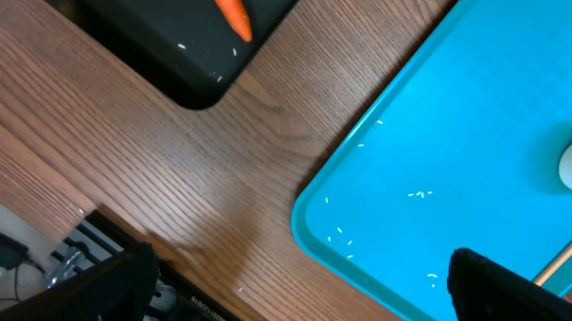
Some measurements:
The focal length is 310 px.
**The carrot near [241, 26]: still ahead of the fingertips after they advance 40 centimeters in the direction they face? (Y/N)**
N.

**How far does the carrot near [241, 26] sit to either side of the jaws? Give it in centimeters. Tell me briefly.**
5.1 centimeters left to line up with the carrot near [241, 26].

**Move the jaws to point at the black tray near [144, 16]: how far each way? Give it in centimeters. Tell me briefly.**
That's 13.5 centimeters left and 6.1 centimeters up.

**How far forward is the black tray near [144, 16], measured from the fingertips along where the gripper points? Give it in centimeters. Tell me briefly.**
21.2 centimeters.

